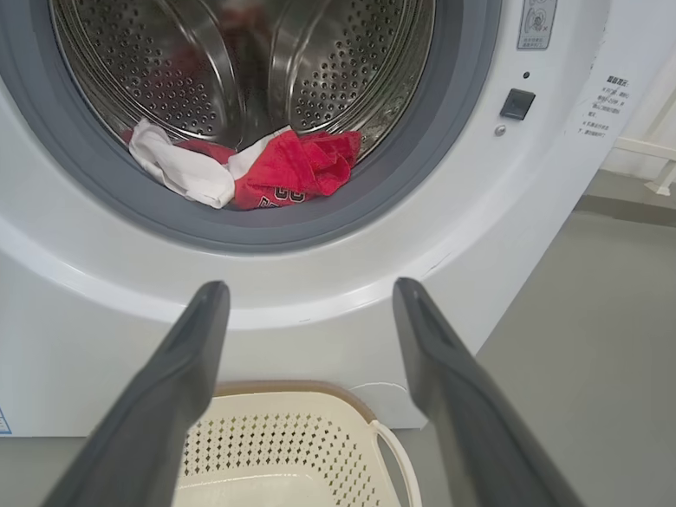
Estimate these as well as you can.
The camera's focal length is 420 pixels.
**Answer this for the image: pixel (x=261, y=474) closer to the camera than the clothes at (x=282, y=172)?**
no

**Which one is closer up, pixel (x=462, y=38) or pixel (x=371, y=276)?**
pixel (x=462, y=38)

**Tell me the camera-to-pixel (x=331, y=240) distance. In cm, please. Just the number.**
39.2

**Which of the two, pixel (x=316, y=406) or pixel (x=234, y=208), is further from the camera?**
pixel (x=316, y=406)

